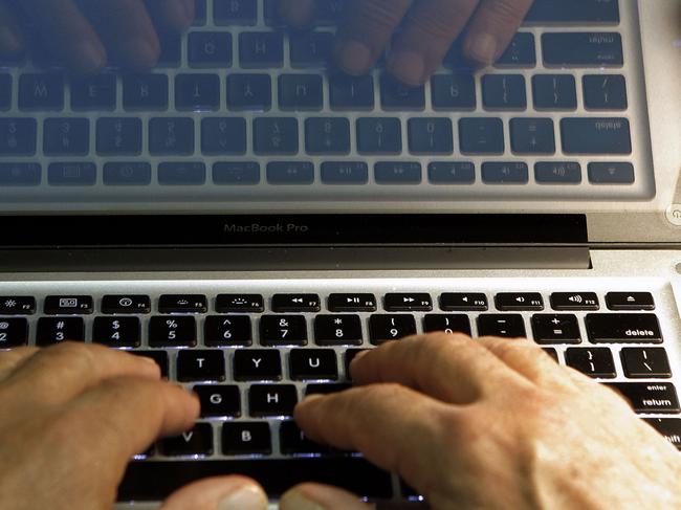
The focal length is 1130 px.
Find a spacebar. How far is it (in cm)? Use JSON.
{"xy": [256, 469], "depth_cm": 38.3}
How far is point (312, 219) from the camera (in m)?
0.437
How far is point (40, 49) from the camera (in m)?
0.431
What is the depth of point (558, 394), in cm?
36.6
